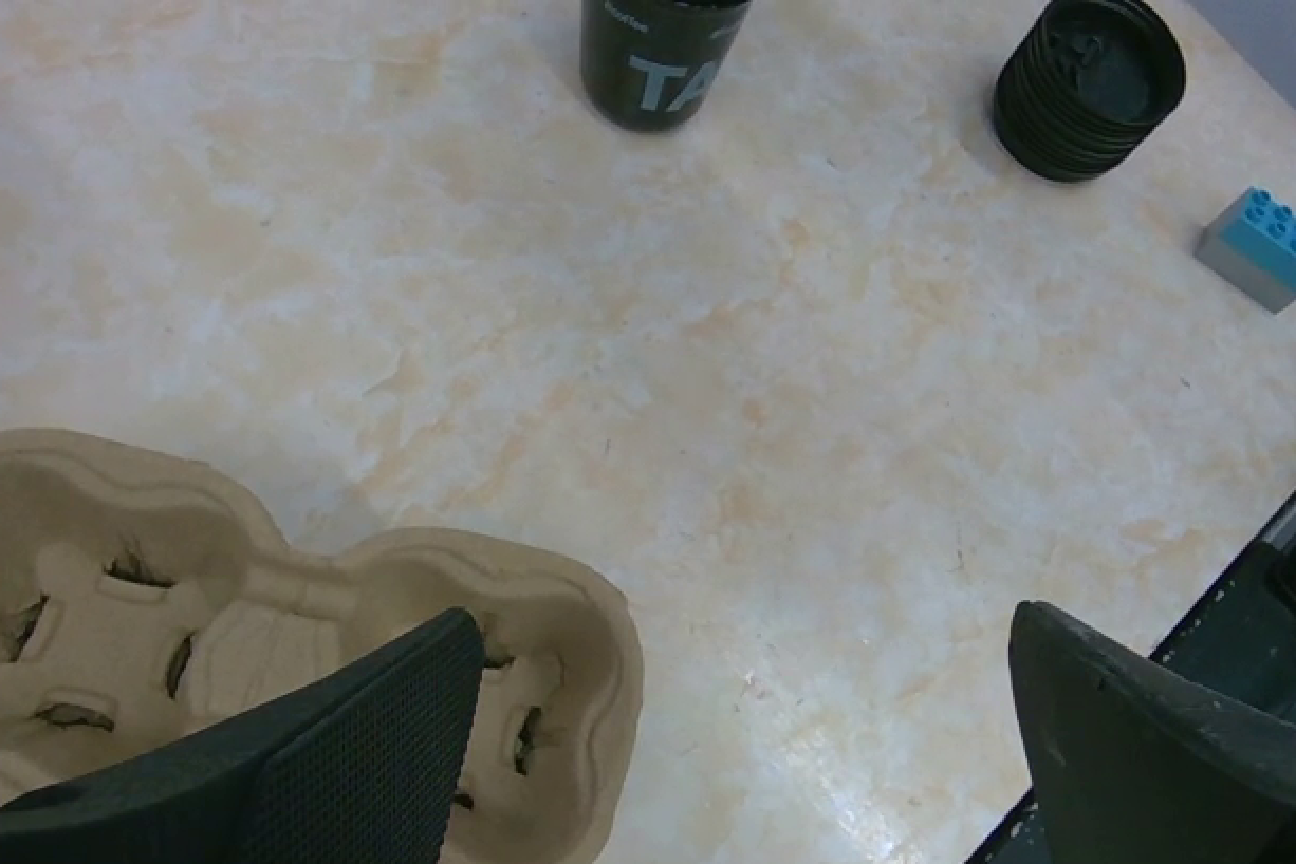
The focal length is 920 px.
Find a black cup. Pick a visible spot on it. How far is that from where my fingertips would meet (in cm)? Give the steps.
Where the fingertips would meet: pixel (744, 626), depth ≈ 14.9 cm
Black cup: pixel (664, 51), depth ≈ 41.5 cm
Ahead = object depth - fingertip depth = 41.5 - 14.9 = 26.6 cm
Right of the fingertips ≈ -3.6 cm
Down from the fingertips ≈ -22.7 cm
Total distance = √(ahead² + right² + down²) = √(26.6² + (-3.6)² + (-22.7)²) = 35.2 cm
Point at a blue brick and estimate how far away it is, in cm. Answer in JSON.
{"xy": [1267, 241], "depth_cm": 53.5}
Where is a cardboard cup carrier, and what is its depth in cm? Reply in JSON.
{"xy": [153, 613], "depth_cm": 28.8}
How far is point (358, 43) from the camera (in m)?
0.445
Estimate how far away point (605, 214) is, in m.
0.448
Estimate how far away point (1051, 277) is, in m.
0.521
